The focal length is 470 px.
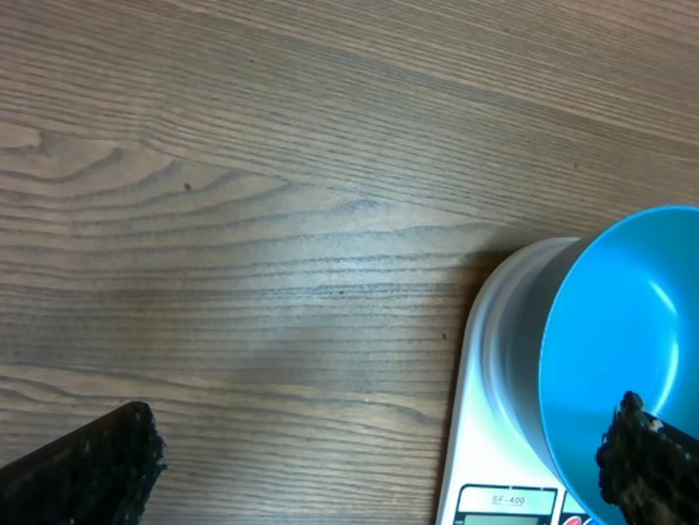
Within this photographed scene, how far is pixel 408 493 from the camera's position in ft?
0.95

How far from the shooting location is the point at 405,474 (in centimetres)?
28.9

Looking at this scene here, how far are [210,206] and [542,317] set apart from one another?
189mm

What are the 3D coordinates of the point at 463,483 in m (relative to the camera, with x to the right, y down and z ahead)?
(0.068, 0.131, 0.275)

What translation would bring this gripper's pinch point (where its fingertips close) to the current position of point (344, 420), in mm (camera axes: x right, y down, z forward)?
(-10, 61, 189)

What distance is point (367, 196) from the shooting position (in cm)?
29.7

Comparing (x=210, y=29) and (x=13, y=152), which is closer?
(x=13, y=152)

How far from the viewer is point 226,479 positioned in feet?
0.89

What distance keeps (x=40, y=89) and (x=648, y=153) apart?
0.40 m

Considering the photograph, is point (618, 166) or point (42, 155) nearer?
point (42, 155)

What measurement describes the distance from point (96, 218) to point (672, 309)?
1.121 ft

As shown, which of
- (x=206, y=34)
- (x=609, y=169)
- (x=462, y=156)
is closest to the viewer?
(x=206, y=34)

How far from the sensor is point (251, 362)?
276 millimetres

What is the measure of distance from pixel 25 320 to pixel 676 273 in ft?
1.19

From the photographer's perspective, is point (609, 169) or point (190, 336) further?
point (609, 169)

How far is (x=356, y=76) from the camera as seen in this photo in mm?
301

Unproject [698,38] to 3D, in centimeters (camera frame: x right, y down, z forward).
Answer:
(28.6, -18.4, 36.1)

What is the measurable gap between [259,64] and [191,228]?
0.11m

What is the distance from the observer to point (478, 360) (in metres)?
0.28

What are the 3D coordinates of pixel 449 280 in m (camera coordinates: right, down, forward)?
(0.065, 0.012, 0.304)

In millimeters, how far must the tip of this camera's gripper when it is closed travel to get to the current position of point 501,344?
180

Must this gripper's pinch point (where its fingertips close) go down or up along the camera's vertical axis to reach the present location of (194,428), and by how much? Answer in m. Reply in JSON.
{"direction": "down", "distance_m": 0.057}

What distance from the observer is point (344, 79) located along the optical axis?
0.982 ft

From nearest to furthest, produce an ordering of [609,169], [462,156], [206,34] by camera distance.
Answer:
[206,34]
[462,156]
[609,169]

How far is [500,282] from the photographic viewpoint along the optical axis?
0.929 feet

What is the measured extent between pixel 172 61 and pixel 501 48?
21.6 cm

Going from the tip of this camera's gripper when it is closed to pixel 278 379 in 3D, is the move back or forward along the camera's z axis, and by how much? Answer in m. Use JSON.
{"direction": "forward", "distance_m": 0.184}
